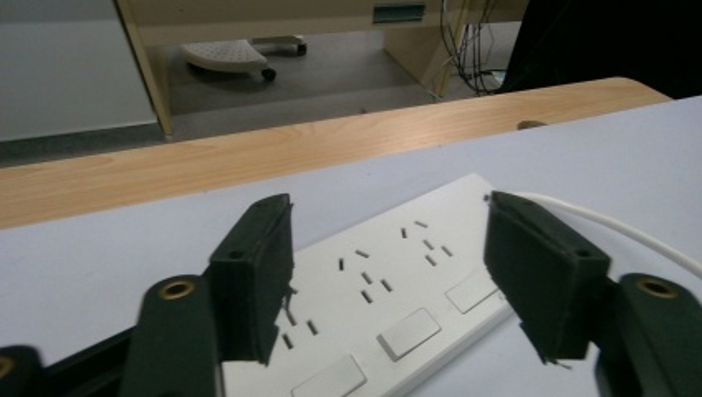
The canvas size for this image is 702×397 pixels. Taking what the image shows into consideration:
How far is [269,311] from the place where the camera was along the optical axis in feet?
0.259

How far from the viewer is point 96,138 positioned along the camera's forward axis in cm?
124.1

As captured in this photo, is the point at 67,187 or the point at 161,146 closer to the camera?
the point at 67,187

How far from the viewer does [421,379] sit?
17.1cm

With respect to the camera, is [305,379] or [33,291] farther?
[33,291]

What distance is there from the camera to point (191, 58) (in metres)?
1.609

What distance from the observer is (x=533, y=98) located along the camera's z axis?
445 millimetres

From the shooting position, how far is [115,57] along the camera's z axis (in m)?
1.094

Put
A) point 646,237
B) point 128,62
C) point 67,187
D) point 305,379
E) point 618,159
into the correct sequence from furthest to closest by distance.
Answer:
1. point 128,62
2. point 618,159
3. point 67,187
4. point 646,237
5. point 305,379

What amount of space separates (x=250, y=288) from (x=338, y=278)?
0.403 feet

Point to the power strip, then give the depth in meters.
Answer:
[389, 290], 0.186 meters

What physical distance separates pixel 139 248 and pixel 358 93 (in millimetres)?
1533

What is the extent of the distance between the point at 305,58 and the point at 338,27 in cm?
63.5

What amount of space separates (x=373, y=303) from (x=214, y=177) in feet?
0.628

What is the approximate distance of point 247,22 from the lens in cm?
118.0

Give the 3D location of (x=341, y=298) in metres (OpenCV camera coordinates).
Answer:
(-0.005, 0.050, 0.181)

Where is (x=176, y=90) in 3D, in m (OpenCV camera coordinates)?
(-0.771, -0.479, 1.573)

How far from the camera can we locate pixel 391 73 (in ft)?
5.994
